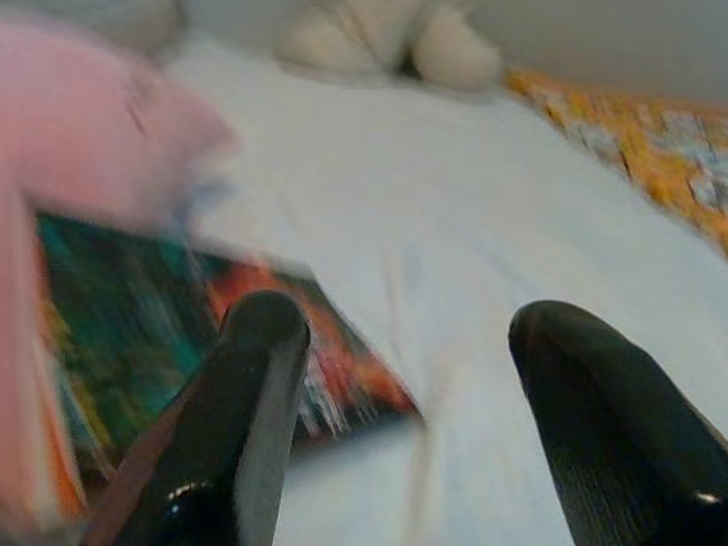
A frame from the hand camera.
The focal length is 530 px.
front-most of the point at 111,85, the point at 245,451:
point at 245,451
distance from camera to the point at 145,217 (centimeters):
33.0
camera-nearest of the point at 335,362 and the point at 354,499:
point at 354,499
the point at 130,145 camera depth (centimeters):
33.0
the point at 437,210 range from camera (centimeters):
59.6
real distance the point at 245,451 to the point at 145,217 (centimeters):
29.9
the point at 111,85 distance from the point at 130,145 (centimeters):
5.3
